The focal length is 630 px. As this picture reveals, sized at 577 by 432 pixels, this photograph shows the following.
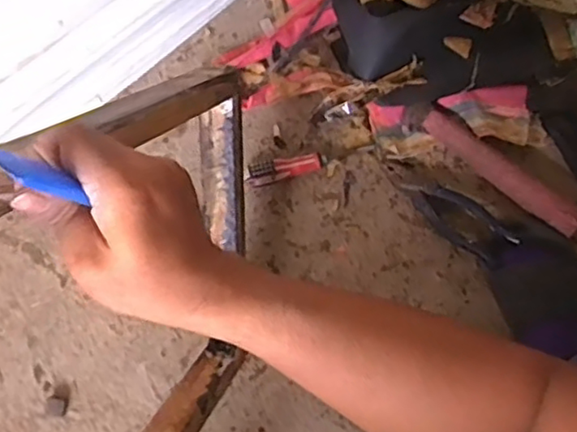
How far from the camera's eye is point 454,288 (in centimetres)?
77.4

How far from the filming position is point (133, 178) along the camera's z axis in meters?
0.34

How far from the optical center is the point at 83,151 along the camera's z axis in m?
0.34

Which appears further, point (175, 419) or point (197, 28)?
point (197, 28)

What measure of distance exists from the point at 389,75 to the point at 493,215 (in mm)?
219

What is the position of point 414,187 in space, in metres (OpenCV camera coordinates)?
(0.157, -0.035, 0.772)

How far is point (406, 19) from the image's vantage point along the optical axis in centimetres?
76.7

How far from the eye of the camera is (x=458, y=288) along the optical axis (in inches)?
30.42

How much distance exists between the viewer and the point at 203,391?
687 millimetres

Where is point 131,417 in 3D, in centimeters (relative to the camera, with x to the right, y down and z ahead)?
(-18.7, 24.3, 80.5)

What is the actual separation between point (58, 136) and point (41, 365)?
1.846 ft

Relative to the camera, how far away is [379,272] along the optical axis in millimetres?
791

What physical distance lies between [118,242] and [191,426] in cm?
36.3

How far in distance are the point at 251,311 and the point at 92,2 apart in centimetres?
52.8

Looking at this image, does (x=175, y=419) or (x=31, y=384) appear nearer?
(x=175, y=419)

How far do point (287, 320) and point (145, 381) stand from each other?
483 millimetres

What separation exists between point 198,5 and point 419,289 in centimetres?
46.0

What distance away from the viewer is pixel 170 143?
0.85m

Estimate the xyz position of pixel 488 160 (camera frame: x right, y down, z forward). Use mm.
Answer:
(249, -69, 764)

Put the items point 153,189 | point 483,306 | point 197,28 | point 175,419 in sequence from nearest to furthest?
point 153,189, point 175,419, point 483,306, point 197,28

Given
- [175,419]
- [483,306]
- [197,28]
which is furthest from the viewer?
[197,28]

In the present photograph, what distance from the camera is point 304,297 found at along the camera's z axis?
391 mm

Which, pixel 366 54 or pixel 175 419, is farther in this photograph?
pixel 366 54
